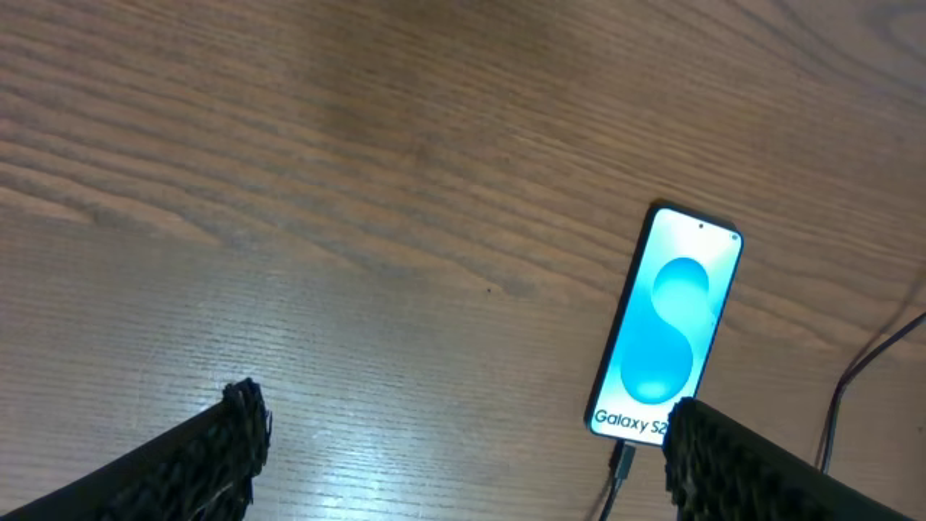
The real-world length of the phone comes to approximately 158 mm.
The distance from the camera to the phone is 311 mm.
